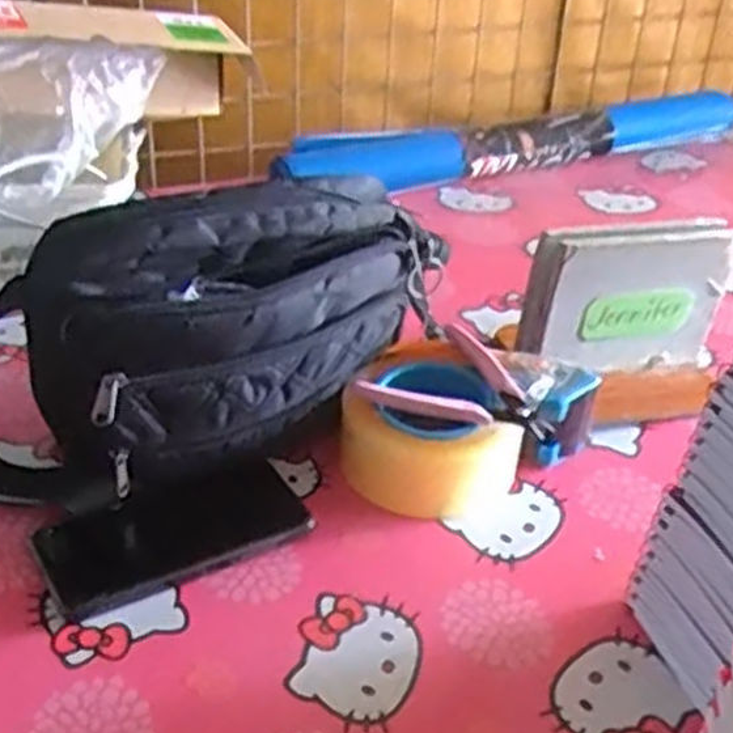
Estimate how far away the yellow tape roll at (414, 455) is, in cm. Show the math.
Edge pixels: (340, 429), (524, 430)
Real size ≈ 12.5 cm
Size in the image = √((524 - 340)² + (430 - 429)²) = 184 px
Focal length ≈ 980 px
Distance from the camera = focal length × real size / size in the image = 980 × 12.5 / 184 = 66.6 cm
